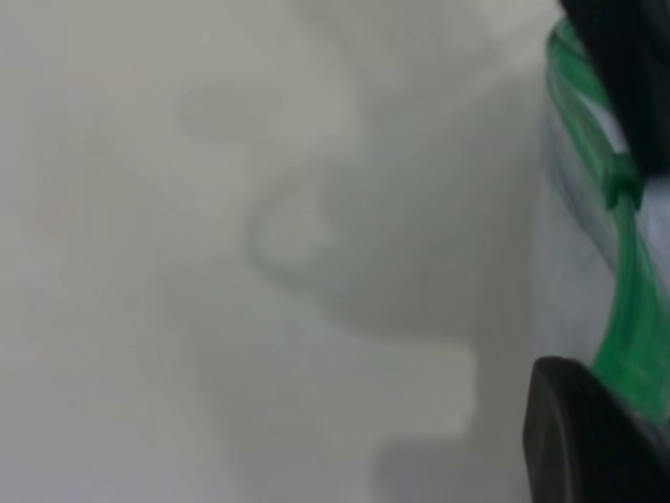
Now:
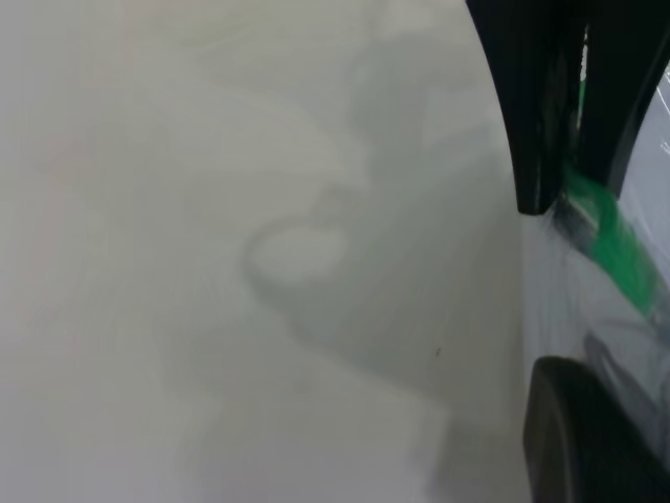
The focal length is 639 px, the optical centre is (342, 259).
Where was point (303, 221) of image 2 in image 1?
[254, 157]
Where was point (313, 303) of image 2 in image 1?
[279, 245]
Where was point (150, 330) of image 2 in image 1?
[113, 301]
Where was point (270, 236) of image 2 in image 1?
[222, 179]
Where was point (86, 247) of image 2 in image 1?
[30, 223]
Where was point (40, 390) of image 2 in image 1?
[13, 381]
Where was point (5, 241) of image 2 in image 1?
out of view
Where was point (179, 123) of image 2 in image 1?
[103, 66]
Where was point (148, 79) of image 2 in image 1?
[60, 21]
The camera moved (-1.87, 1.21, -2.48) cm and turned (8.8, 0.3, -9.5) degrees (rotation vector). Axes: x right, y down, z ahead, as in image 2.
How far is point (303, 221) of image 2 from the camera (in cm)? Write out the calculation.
In image 1: (254, 157)
Lens distortion: small
With the camera's turn undone = (254, 157) rotated by (-8.8, -0.3, 9.5) degrees = (262, 242)
Parallax in x = 262 − 303 = -41 px
Pixels from centre = 262 − 342 = -80 px
Depth = (focal length × move right − pixels from centre × move ahead) ÷ parallax = (639 × (-1.87) − (-80) × (-2.48)) ÷ (-41) = (-1194.93 − 198.4) ÷ (-41) = -1393.33 ÷ (-41) = 34.0 cm
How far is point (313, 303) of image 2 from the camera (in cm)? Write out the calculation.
In image 1: (279, 245)
Lens distortion: small
With the camera's turn undone = (279, 245) rotated by (-8.8, -0.3, 9.5) degrees = (270, 333)
Parallax in x = 270 − 313 = -43 px
Pixels from centre = 270 − 342 = -72 px
Depth = (focal length × move right − pixels from centre × move ahead) ÷ parallax = (639 × (-1.87) − (-72) × (-2.48)) ÷ (-43) = (-1194.93 − 178.56) ÷ (-43) = -1373.49 ÷ (-43) = 31.9 cm
